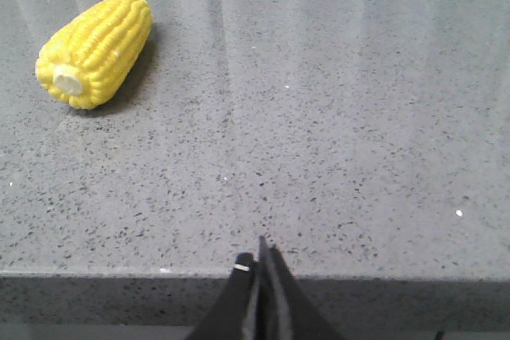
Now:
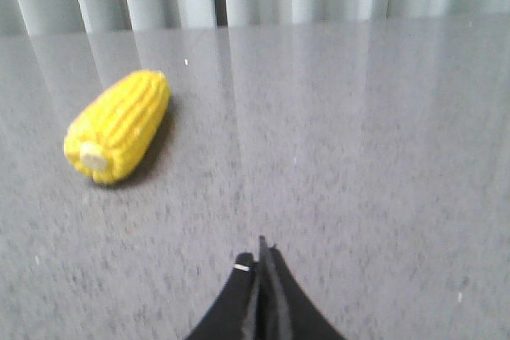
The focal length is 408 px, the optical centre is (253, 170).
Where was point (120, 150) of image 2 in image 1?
[96, 73]
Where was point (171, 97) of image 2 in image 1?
[154, 25]
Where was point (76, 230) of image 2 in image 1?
[52, 156]
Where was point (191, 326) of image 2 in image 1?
[176, 245]
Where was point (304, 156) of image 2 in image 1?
[297, 82]
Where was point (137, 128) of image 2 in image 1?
[115, 50]
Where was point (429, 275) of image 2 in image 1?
[426, 194]
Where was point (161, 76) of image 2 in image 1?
[142, 0]
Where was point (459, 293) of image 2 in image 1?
[459, 209]
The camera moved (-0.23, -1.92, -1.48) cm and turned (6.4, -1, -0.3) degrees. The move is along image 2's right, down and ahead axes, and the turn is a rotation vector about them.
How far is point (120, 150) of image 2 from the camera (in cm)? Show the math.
In image 1: (96, 73)
Lens distortion: small
Corrected for the turn = (96, 73) rotated by (-6.4, 1, 0.3) degrees = (108, 120)
Shift in y = 120 − 150 = -30 px
Pixels from centre = 120 − 170 = -50 px
Depth = (focal length × move down − pixels from centre × move ahead) ÷ shift = (408 × (-1.92) − (-50) × (-1.48)) ÷ (-30) = (-783.36 − 74) ÷ (-30) = -857.36 ÷ (-30) = 28.6 cm
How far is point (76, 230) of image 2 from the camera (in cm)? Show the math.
In image 1: (52, 156)
Lens distortion: small
Corrected for the turn = (52, 156) rotated by (-6.4, 1, 0.3) degrees = (60, 201)
Shift in y = 201 − 230 = -29 px
Pixels from centre = 201 − 170 = 31 px
Depth = (focal length × move down − pixels from centre × move ahead) ÷ shift = (408 × (-1.92) − 31 × (-1.48)) ÷ (-29) = (-783.36 − (-45.88)) ÷ (-29) = -737.48 ÷ (-29) = 25.4 cm
